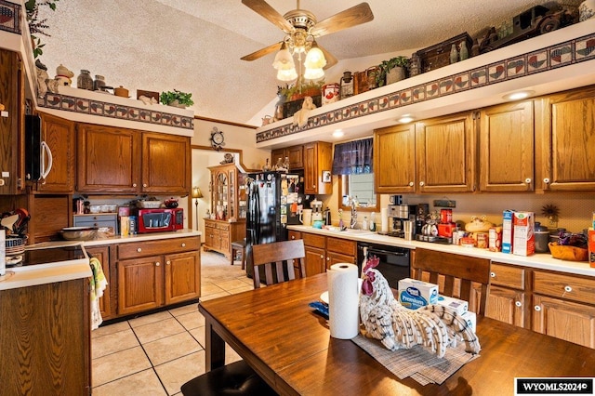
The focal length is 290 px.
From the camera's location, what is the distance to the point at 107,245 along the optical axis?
3021 mm

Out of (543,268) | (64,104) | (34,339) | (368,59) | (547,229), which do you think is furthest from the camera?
(368,59)

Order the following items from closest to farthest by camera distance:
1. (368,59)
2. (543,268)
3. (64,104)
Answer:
(543,268)
(64,104)
(368,59)

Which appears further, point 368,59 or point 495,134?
point 368,59

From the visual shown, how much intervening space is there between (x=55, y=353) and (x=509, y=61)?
3.84 meters

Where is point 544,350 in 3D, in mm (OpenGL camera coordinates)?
(881, -546, -1027)

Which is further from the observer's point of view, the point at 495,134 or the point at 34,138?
the point at 495,134

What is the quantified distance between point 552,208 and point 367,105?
80.1 inches

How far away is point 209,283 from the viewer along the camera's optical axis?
4.50 meters

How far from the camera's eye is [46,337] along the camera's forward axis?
1.76 metres

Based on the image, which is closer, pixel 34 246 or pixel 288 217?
pixel 34 246

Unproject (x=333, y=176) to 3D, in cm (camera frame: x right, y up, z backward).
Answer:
(58, 35, -466)

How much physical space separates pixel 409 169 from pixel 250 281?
9.69ft

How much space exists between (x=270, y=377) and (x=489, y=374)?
687mm

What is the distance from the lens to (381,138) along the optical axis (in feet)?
11.6

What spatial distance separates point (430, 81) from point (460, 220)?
1519 mm

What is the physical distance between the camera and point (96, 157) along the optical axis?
127 inches

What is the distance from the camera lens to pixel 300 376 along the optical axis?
0.89m

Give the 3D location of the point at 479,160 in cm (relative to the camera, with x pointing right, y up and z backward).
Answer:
(172, 36, -272)

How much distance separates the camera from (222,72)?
15.4 ft

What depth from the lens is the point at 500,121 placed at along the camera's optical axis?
2.55 metres

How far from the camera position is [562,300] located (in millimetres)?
2039

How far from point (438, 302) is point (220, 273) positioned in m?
4.47
